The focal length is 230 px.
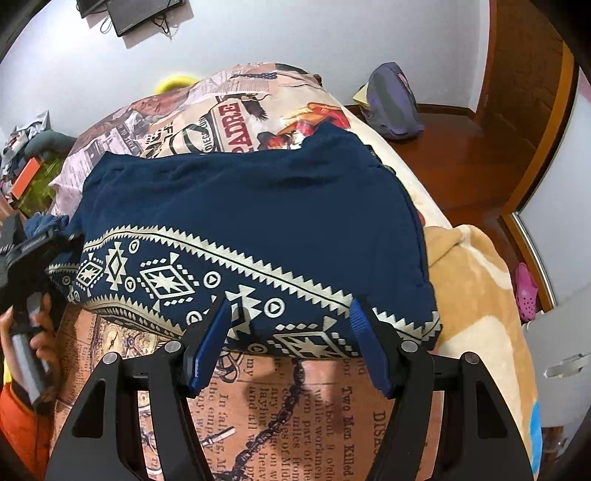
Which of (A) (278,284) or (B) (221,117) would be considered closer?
(A) (278,284)

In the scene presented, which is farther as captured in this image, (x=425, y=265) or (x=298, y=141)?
(x=298, y=141)

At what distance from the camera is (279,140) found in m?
0.355

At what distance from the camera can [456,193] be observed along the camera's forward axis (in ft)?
2.716

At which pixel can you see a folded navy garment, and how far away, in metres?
[258,207], 0.158 metres

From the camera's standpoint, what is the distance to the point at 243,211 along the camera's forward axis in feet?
0.512

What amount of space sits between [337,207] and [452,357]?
0.142 meters

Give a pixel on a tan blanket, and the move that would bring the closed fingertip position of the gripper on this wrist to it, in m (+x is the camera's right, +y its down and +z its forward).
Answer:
(480, 296), offset (0.159, 0.007, 0.008)

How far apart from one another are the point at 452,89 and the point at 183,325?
77.05 inches

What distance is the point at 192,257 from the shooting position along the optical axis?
14.0 centimetres

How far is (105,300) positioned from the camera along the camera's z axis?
0.456 feet

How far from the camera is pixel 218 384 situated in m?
0.144

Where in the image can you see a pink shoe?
[526, 292]

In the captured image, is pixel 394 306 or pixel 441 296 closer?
pixel 394 306

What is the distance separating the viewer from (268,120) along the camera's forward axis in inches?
14.06

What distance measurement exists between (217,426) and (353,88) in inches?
60.39

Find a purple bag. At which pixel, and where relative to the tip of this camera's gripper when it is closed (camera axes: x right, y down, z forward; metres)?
(392, 104), offset (0.553, -0.786, 0.832)

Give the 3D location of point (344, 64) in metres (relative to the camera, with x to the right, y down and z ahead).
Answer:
(0.319, -1.030, 0.981)

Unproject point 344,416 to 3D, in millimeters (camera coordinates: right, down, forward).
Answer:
(40, 124, 128)

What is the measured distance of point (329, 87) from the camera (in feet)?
3.632

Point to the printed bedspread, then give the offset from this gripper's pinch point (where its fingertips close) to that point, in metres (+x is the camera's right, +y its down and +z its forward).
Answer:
(296, 414), offset (0.004, 0.089, 0.006)

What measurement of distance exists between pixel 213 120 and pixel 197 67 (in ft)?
3.276
